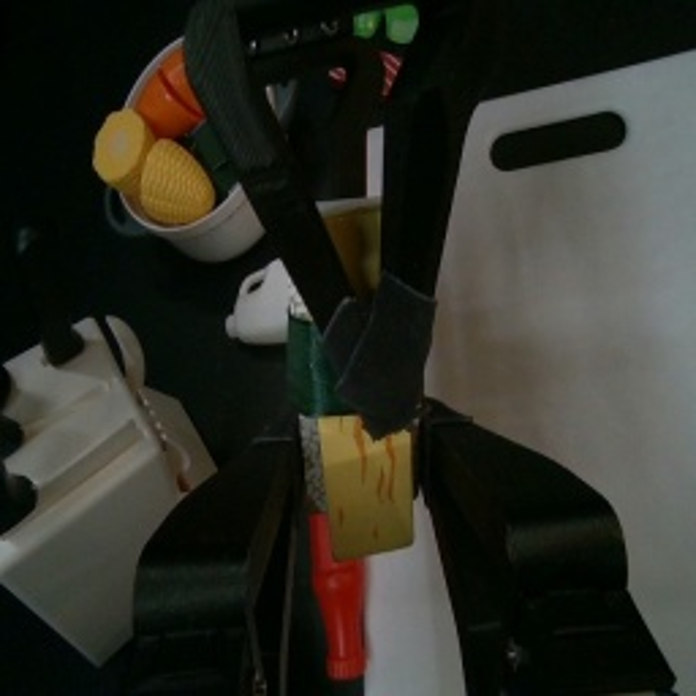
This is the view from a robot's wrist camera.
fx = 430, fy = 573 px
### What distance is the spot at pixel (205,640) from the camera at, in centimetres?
7 centimetres.

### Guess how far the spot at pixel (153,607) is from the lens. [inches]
3 inches.

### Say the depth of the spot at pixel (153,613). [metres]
0.07 metres.

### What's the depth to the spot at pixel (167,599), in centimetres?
7 centimetres.

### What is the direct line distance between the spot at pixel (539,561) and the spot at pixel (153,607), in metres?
0.06 metres.

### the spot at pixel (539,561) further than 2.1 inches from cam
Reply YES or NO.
YES.

